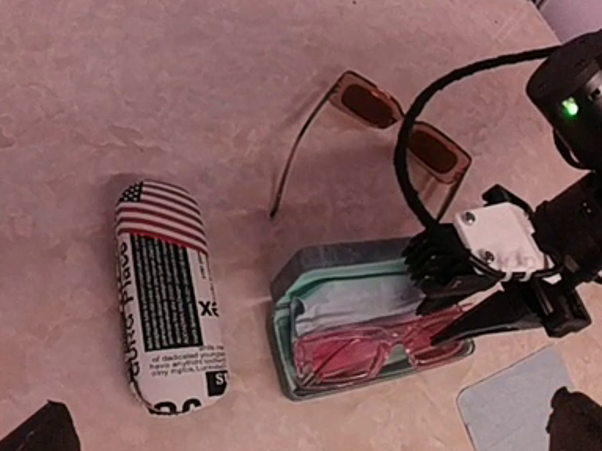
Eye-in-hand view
Q: What depth direction, closer to the camera or farther from it, takes the open blue-grey case at pixel <338, 263> to the brown sunglasses at pixel <437, 151>? Return JSON.
A: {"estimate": "farther"}
Q: If the robot picked up the brown sunglasses at pixel <437, 151>, would it need to carry it left or right to reach the open blue-grey case at pixel <338, 263>? Return JSON.
A: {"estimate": "left"}
Q: The striped black-and-white pouch at pixel <168, 293> is the destination. Which way should the pink sunglasses at pixel <378, 346> be pushed: left or right? Return JSON.
A: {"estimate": "left"}
Q: For the open blue-grey case at pixel <338, 263>, the stationary target, which direction must the blue cloth at pixel <535, 414> be moved horizontally in the image? Return JSON.
A: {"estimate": "left"}
Q: Compared with 100 mm, is the striped black-and-white pouch at pixel <168, 293> narrower? Return JSON.
A: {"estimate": true}
Q: Answer farther or closer: relative to the camera, which way must the striped black-and-white pouch at pixel <168, 293> move to reach the brown sunglasses at pixel <437, 151>? Return JSON.
A: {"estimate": "farther"}
Q: When the open blue-grey case at pixel <338, 263> is moved to the brown sunglasses at pixel <437, 151>, is the motion up or down in the image? Return JSON.
A: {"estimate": "up"}
